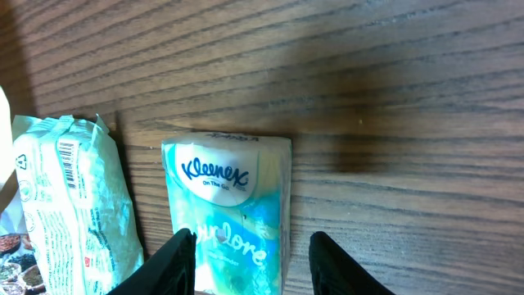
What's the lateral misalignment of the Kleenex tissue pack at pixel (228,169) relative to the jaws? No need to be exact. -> 1cm to the left
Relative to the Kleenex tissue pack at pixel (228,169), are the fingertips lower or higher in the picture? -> lower
